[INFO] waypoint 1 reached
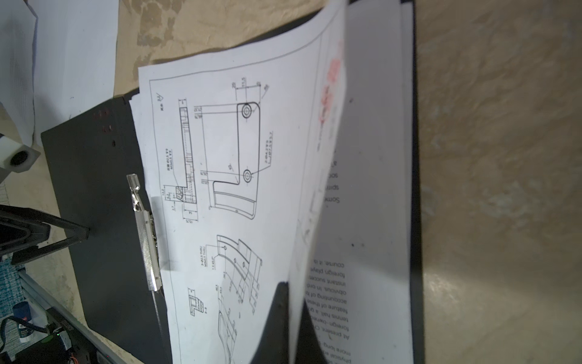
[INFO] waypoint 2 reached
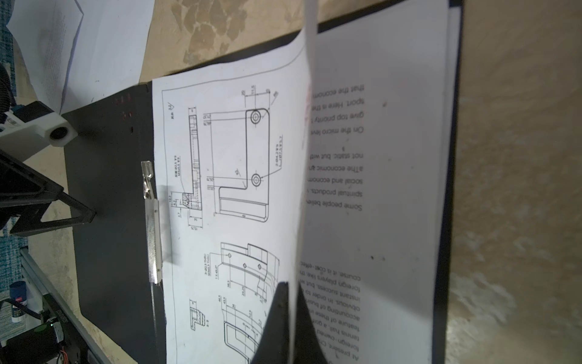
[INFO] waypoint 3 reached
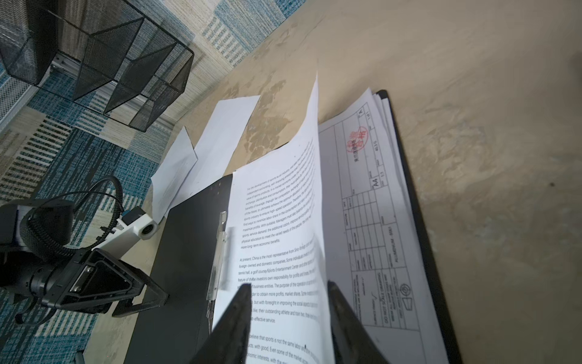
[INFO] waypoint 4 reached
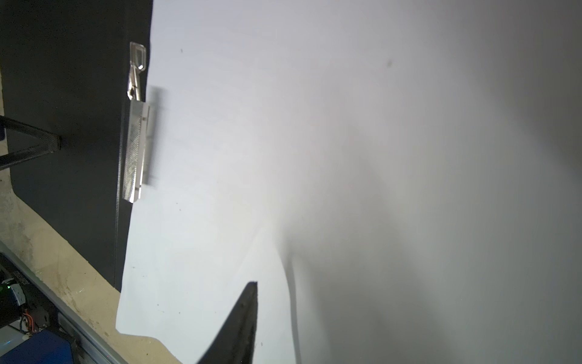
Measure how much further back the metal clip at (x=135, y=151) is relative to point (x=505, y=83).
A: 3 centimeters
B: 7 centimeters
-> B
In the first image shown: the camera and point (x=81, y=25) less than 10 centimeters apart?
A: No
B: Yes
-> A
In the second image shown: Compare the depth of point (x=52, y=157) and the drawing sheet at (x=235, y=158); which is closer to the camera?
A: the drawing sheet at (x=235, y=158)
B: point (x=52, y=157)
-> A
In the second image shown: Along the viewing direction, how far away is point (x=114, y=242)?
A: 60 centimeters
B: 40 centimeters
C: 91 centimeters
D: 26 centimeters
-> D
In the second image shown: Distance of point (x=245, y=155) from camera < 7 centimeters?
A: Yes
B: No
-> B
